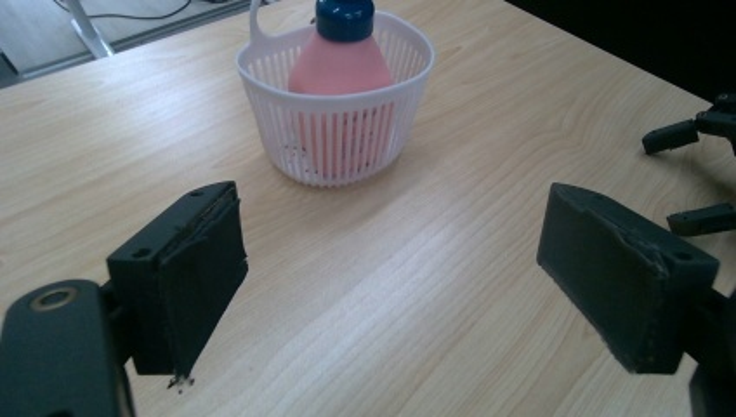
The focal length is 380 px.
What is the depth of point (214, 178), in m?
0.314
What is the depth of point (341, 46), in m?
0.239
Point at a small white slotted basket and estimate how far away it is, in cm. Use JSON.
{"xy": [334, 136], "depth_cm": 26.3}
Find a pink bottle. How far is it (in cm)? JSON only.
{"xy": [341, 66], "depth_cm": 24.5}
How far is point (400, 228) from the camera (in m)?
0.298
